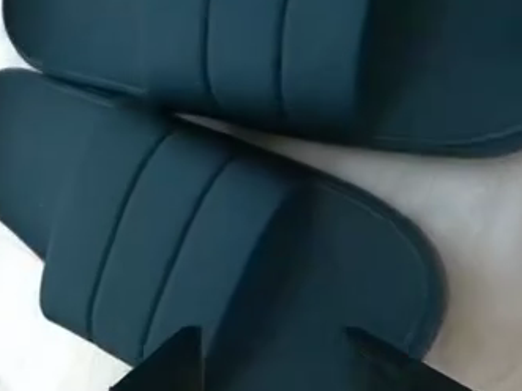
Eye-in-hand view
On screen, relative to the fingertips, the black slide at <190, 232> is higher.
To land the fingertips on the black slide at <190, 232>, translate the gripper 1 inch left, 0 inches up and 2 inches forward.
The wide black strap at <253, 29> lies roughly 3 inches from the fingertips.
